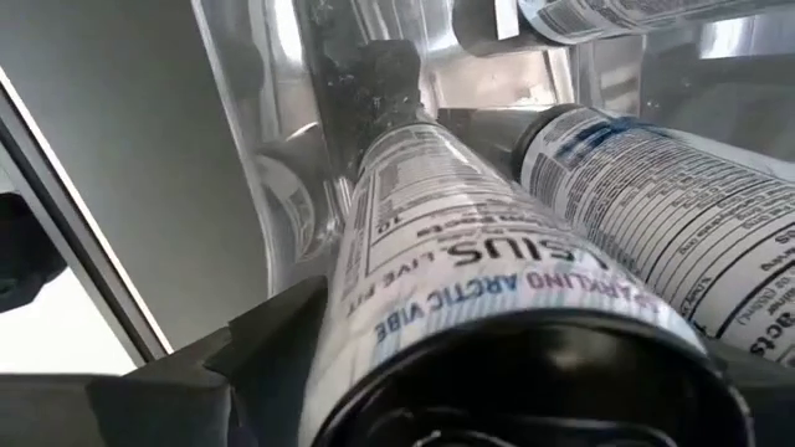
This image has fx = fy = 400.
### In which direction and by how much should the end effector translate sideways to align with the can seen at x=501, y=343? Report lengths in millimetres. Tell me briefly.
1mm right.

